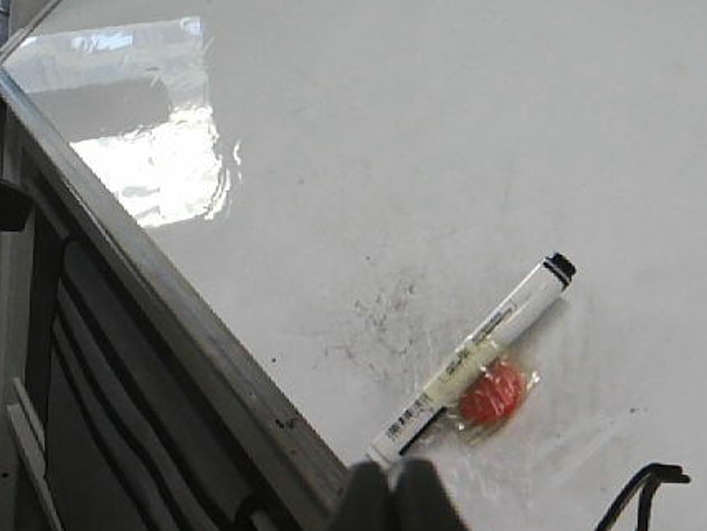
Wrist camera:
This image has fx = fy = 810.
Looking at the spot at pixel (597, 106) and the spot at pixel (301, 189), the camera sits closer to the spot at pixel (597, 106).
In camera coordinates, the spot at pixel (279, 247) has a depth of forty-eight centimetres.
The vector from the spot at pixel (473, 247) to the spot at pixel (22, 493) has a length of one hundred three centimetres.
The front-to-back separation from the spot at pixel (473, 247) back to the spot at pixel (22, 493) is eighty-one centimetres.
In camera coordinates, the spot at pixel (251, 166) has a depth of fifty-three centimetres.
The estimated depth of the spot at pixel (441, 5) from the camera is fifty-one centimetres.
